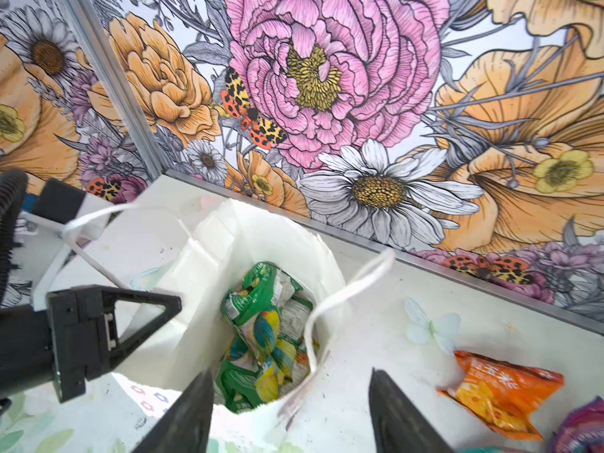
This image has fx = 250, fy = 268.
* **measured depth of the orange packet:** 36.1 centimetres
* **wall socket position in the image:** Not in frame
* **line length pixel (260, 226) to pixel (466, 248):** 43.5 centimetres
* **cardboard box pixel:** Can't see any cardboard box
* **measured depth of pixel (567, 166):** 36.6 centimetres
